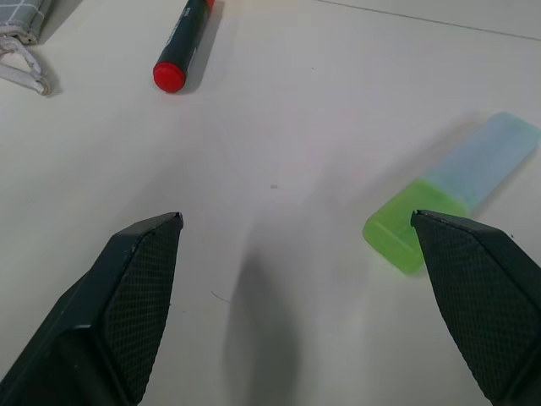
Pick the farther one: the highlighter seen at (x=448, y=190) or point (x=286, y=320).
highlighter seen at (x=448, y=190)

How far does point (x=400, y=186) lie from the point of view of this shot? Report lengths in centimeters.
15.2

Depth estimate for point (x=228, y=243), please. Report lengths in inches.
5.3

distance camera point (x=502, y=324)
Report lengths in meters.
0.064

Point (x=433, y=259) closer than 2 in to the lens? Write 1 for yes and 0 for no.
0

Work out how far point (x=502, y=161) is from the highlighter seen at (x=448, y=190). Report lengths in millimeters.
41

